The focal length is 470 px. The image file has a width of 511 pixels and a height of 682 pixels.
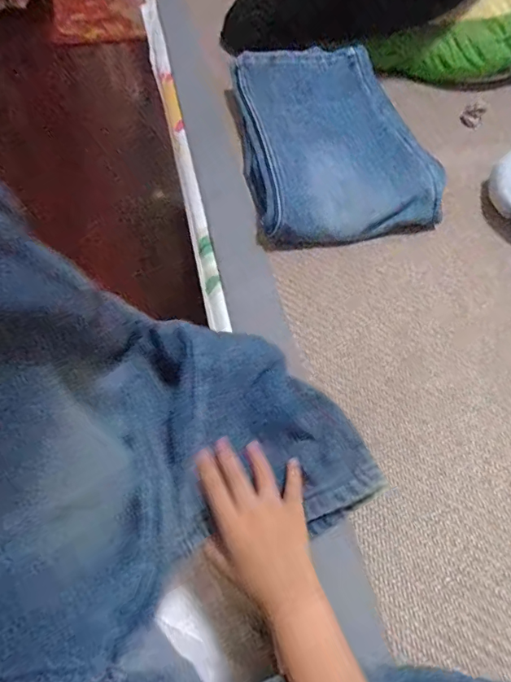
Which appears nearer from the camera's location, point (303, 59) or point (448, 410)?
point (448, 410)

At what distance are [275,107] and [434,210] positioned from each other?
277mm

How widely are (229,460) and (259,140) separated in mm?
430

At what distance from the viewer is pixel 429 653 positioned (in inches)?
13.55

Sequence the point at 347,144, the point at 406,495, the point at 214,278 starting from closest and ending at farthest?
the point at 406,495 < the point at 214,278 < the point at 347,144

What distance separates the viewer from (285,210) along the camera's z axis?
555mm

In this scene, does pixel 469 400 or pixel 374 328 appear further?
pixel 374 328

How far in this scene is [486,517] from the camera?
40.5cm

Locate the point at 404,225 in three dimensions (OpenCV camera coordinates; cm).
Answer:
(18.6, -14.5, 58.9)

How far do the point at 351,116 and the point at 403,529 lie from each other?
553 mm

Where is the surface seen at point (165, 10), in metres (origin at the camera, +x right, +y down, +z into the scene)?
(-0.217, -0.795, 1.140)

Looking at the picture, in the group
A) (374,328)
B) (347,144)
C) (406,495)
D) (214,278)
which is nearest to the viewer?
(406,495)

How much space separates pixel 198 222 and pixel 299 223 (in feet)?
0.501

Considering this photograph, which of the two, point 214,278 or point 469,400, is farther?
point 214,278

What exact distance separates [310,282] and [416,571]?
0.310 m

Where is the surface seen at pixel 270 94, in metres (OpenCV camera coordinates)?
(0.022, -0.366, 0.703)

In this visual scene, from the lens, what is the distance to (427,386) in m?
0.478

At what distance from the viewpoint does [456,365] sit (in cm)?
49.6

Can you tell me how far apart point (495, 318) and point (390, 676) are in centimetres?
37.5

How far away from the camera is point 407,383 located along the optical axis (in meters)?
0.480

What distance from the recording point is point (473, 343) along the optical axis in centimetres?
51.1

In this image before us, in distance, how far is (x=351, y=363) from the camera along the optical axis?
0.492 m

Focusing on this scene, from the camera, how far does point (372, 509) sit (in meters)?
0.403
